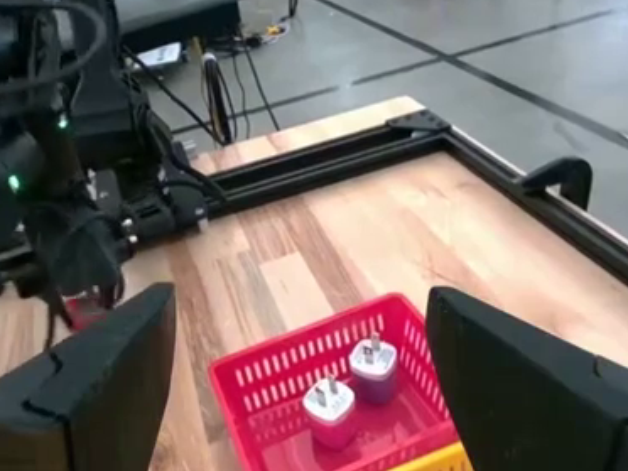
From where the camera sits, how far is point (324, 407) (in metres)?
0.366

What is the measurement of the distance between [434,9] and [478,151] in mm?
3835

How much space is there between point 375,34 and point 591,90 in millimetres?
1573

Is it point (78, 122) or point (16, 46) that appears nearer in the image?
point (16, 46)

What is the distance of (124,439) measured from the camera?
7.6 cm

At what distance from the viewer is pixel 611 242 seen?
50.1 centimetres

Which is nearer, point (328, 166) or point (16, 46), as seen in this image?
point (16, 46)

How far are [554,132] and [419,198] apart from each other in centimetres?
209.3

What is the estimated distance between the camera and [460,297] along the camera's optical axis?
103mm

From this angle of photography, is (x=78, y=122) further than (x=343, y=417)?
Yes

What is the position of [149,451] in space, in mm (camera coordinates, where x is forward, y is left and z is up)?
(89, 27, -35)

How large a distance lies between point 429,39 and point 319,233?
3330 mm

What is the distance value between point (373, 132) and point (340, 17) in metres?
3.835

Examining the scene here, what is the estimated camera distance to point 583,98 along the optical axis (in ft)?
8.755

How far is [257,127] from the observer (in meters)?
2.881

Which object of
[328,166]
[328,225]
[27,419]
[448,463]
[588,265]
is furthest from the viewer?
[328,166]

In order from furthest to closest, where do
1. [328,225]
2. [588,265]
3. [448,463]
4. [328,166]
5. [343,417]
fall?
[328,166] → [328,225] → [588,265] → [343,417] → [448,463]

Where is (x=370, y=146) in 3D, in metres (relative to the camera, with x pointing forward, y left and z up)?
(0.723, -0.071, 0.117)

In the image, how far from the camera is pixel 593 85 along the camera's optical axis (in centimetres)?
276.8

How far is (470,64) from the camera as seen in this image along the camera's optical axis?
3.159 metres

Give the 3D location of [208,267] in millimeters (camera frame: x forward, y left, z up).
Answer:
(559, 110, -33)

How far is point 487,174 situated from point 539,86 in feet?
8.126

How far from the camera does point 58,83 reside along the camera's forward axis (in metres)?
0.352
